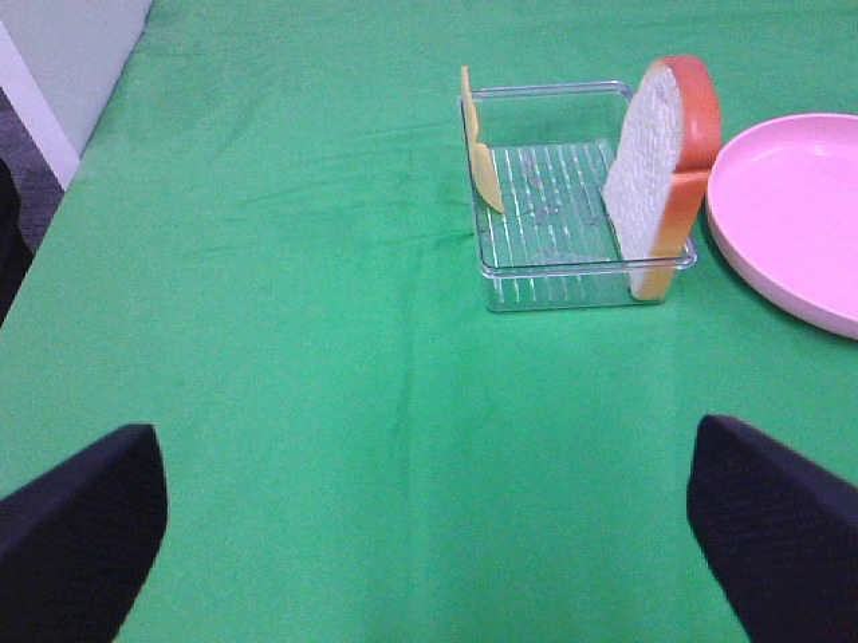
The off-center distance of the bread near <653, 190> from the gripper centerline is 14.0 cm right.
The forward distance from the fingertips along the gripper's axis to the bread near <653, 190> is 28.9 cm.
